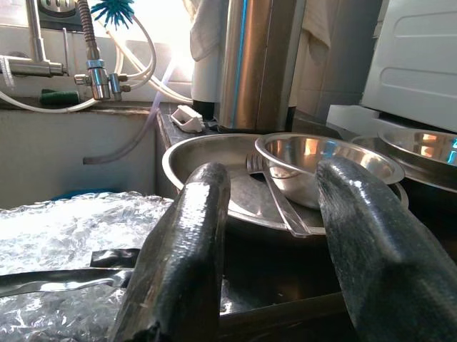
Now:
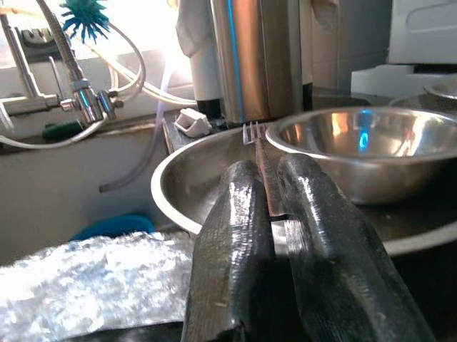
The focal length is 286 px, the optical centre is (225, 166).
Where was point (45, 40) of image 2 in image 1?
[59, 10]
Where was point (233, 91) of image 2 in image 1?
[230, 100]
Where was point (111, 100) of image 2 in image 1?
[120, 83]
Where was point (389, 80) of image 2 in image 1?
[359, 119]
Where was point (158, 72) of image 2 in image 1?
[162, 65]
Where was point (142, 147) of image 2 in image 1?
[132, 130]
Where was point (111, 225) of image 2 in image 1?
hidden
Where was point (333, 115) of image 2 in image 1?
[307, 139]
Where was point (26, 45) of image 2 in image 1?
[40, 9]
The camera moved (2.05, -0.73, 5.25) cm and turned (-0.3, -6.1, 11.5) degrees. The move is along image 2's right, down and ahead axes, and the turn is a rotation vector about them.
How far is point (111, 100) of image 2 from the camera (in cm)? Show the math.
In image 1: (120, 83)
Lens distortion: small
Without the rotation = (120, 83) rotated by (0.3, 6.1, -11.5) degrees = (139, 103)
Disparity in x = 139 − 111 = 28 px
Pixels from centre = 139 − 225 = -86 px
Depth = (focal length × move right − pixels from centre × move ahead) / disparity = (286 × 2.05 − (-86) × 5.25) / 28 = (586.3 − (-451.5)) / 28 = 1037.8 / 28 = 37.1 cm
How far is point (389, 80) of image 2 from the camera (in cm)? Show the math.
In image 1: (359, 119)
Lens distortion: small
Without the rotation = (359, 119) rotated by (0.3, 6.1, -11.5) degrees = (385, 84)
Disparity in x = 385 − 389 = -4 px, too small to triangulate
Depth ≈ 47.5 cm
